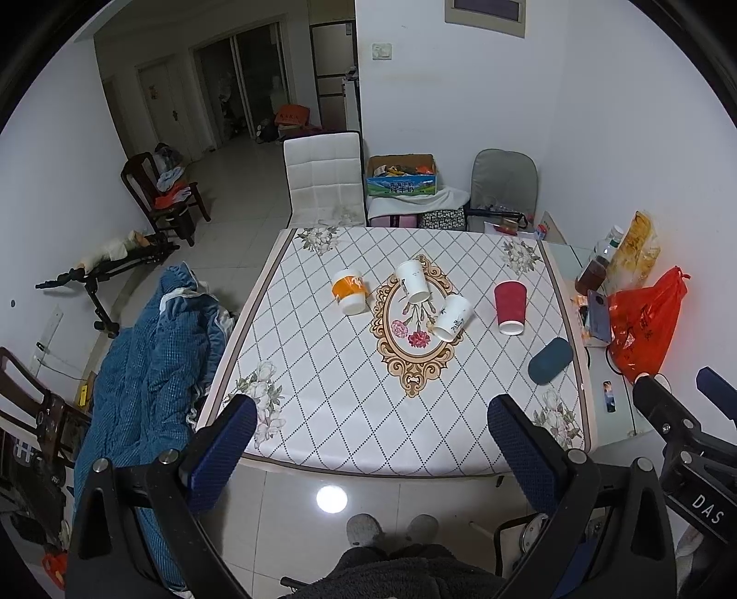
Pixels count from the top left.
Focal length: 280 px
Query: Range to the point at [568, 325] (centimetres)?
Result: 62.3 cm, roughly.
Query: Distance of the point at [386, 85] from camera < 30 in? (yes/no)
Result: No
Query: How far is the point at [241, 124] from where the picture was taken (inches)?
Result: I'd estimate 151.2 in.
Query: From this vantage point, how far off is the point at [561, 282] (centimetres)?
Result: Around 70.9 cm.
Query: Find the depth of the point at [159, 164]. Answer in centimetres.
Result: Maybe 244.3 cm.
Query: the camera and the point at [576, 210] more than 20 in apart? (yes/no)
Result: Yes
